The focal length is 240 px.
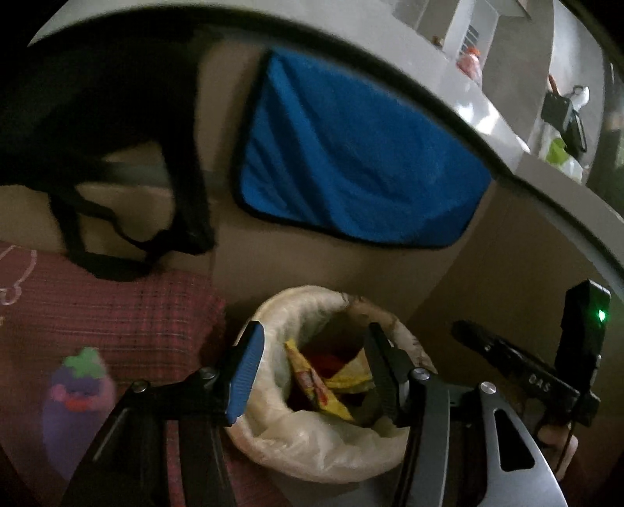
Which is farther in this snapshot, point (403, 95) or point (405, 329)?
point (405, 329)

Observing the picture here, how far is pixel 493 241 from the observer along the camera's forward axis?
330 millimetres

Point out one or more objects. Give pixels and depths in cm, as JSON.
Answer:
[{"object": "lined bin", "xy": [273, 437], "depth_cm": 15.0}, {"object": "blue towel", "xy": [351, 156], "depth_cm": 21.8}]

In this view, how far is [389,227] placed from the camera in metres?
0.289

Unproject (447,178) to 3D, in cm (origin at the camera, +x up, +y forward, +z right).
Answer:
(11.1, 26.2, 17.4)

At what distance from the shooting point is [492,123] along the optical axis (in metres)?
0.206

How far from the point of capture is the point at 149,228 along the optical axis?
0.693ft

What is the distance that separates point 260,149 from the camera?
0.192m

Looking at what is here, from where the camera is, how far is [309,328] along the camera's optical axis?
305 millimetres

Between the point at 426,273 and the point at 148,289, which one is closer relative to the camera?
the point at 148,289

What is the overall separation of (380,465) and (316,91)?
336mm

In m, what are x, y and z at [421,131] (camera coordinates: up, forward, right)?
(0.145, 0.216, 0.119)

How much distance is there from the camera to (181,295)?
230 millimetres

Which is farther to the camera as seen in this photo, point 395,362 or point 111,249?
point 111,249

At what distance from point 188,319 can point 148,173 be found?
15.5 cm

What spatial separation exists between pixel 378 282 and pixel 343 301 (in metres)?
0.088

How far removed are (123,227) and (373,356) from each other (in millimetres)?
262

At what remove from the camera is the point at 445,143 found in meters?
0.231
